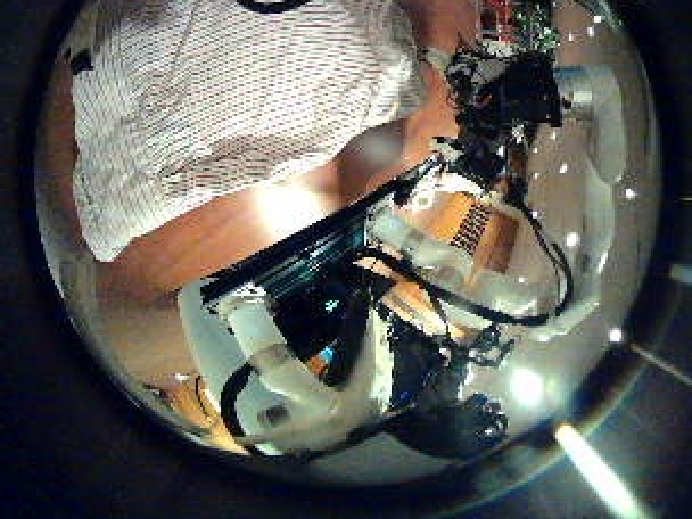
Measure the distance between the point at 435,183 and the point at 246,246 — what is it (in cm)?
104.0

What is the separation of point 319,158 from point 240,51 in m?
0.109

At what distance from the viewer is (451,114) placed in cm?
37.0

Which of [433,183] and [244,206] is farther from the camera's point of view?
[433,183]

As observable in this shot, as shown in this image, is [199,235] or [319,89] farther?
[199,235]

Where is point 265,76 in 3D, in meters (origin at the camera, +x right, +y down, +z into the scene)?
(-0.063, -0.121, 0.067)

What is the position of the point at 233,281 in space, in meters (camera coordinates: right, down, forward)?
(-0.235, 0.067, 0.352)

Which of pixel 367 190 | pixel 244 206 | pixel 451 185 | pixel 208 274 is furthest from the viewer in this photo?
pixel 451 185

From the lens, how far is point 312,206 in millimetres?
251

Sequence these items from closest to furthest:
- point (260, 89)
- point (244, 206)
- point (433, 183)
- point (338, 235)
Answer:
1. point (260, 89)
2. point (244, 206)
3. point (338, 235)
4. point (433, 183)

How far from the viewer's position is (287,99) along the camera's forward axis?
91 millimetres

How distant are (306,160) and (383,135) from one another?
0.198m

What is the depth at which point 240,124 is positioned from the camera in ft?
0.293

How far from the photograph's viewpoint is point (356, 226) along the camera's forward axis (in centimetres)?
49.7

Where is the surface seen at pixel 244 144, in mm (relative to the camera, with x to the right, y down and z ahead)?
(-84, -82, 103)

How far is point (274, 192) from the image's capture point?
0.623 ft

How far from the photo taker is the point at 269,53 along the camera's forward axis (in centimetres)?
5.2

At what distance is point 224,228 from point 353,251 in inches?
17.72

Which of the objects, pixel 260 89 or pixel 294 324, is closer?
pixel 260 89

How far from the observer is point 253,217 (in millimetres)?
197

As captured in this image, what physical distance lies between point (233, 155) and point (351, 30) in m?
0.152

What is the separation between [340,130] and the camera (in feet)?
0.416

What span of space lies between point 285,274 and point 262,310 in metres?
0.102
